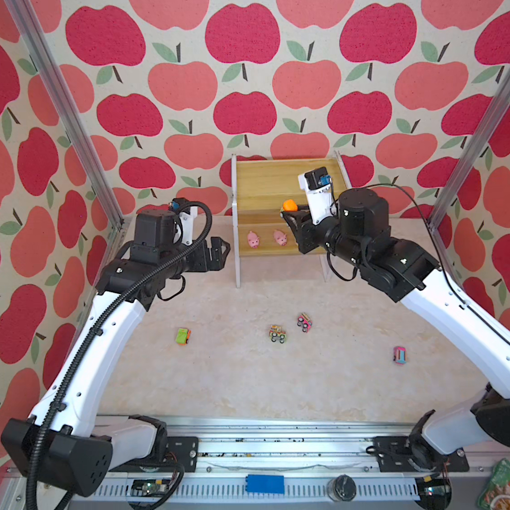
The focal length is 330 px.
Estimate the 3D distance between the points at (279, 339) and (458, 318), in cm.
54.6
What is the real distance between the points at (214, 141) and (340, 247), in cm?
65.5
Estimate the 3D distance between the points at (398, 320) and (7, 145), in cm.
108.7
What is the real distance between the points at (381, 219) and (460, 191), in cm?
85.1
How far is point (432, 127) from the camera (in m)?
1.00
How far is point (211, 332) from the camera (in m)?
0.96
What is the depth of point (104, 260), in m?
1.18
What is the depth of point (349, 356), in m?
0.91
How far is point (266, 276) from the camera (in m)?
1.08
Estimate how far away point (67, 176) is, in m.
0.96
